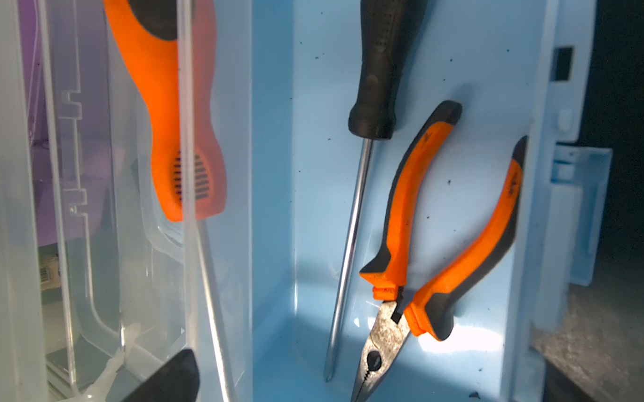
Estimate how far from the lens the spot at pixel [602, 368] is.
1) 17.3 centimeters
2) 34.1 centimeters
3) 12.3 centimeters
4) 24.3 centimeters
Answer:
3)
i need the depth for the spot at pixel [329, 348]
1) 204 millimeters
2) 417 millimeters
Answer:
1)
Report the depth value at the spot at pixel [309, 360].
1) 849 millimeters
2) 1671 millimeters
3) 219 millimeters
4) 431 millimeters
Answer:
3)
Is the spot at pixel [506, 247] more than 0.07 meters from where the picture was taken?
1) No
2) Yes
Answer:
2)
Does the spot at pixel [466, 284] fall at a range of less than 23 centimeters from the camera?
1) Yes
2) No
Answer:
1)
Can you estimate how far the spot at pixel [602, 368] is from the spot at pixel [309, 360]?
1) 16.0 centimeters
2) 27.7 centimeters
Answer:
1)
